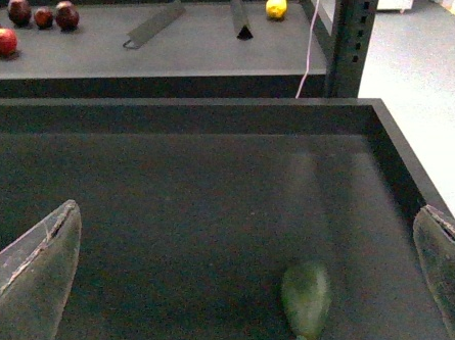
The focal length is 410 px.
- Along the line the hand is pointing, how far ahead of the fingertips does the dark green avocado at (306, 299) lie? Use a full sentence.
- Along the tool axis, the dark green avocado at (306, 299) sits beyond the tool tip by 22.9 cm.
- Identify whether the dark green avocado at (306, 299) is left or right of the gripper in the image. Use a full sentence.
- The dark green avocado at (306, 299) is positioned to the gripper's right.
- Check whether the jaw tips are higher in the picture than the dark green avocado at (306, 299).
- Yes.
